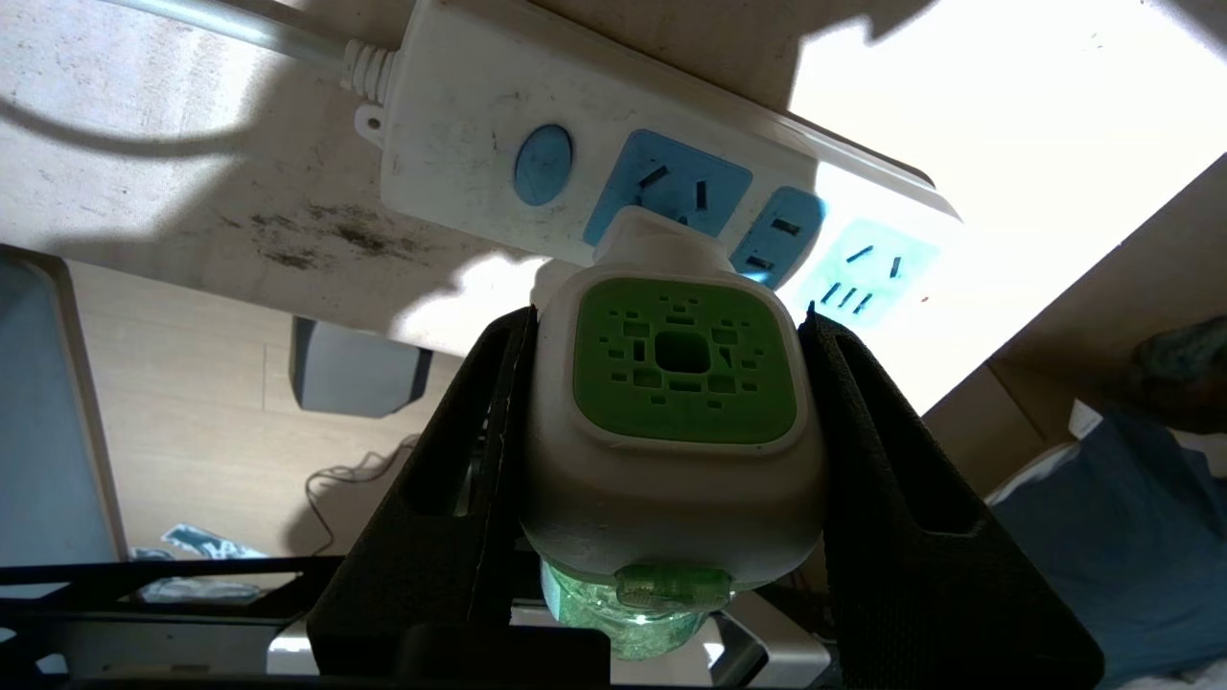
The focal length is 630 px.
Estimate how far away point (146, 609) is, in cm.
32.7
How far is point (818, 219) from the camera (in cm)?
17.3
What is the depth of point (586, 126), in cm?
15.2
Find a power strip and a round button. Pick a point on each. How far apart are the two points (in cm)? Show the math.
Power strip: pixel (460, 134), depth ≈ 15.0 cm
Round button: pixel (543, 165), depth ≈ 15.6 cm
Difference in the image plane ≈ 2.0 cm
Depth difference = 15.6 − 15.0 = 0.6 cm
Total distance = √(difference in the image plane² + depth difference²) = √(2.0² + 0.6²) = 2.1 cm
